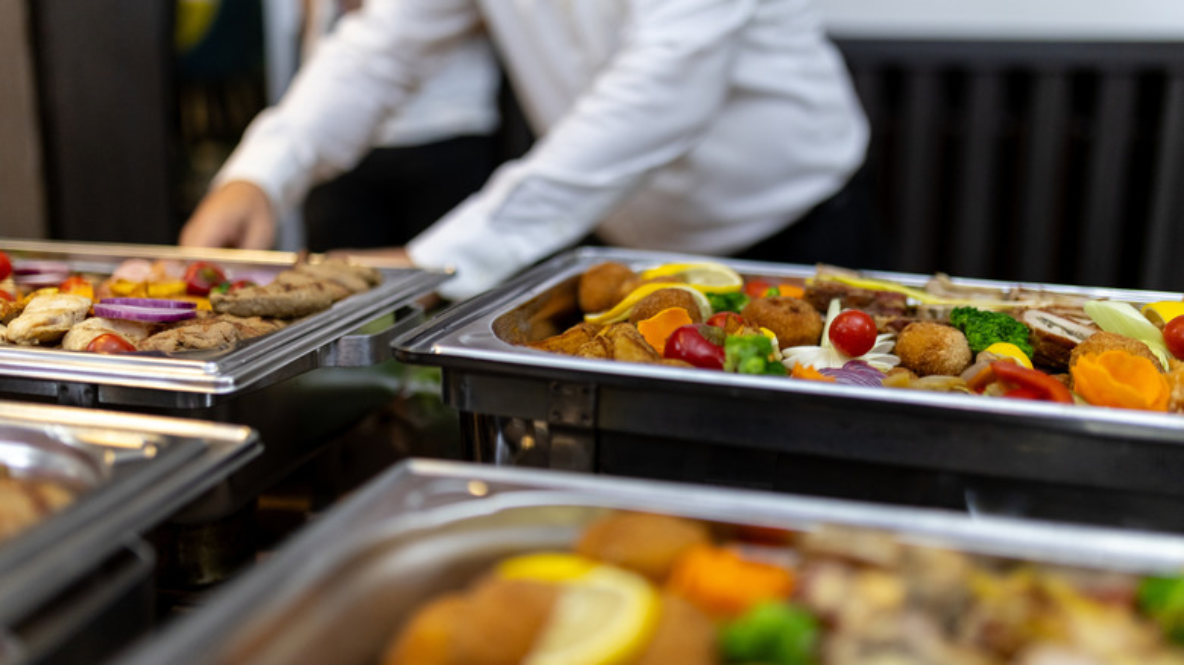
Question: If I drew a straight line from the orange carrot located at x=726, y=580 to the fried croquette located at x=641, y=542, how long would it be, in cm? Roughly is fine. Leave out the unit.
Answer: 4

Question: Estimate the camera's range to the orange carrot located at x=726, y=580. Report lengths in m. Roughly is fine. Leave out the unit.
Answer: 0.61

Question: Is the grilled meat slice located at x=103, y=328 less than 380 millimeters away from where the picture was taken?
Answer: nope

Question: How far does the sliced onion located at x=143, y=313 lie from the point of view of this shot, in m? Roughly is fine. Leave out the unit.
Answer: 0.88

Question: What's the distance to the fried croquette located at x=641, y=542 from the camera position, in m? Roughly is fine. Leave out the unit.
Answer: 0.62

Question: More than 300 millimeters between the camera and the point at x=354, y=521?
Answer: yep

